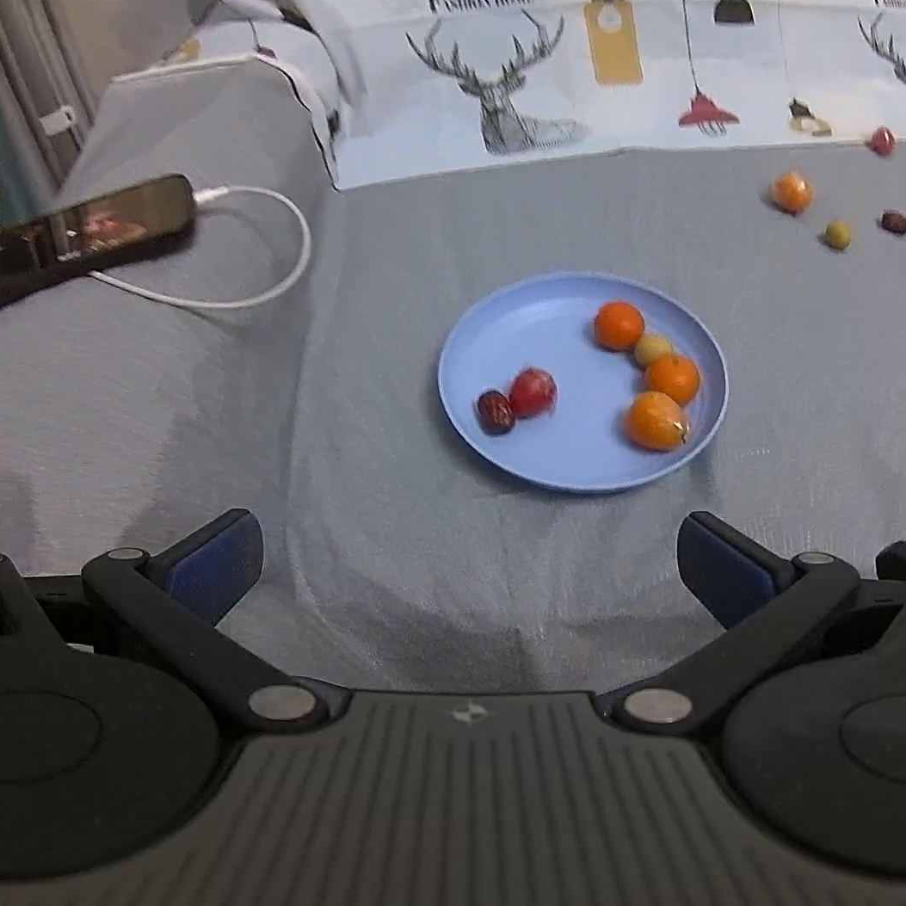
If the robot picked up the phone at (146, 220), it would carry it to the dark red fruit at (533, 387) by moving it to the right in the frame.
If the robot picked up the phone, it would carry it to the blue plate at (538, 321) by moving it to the right in the frame.
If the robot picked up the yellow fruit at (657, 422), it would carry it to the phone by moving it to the left in the frame.
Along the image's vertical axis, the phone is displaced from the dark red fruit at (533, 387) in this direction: up.
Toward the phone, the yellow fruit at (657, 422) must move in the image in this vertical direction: up.
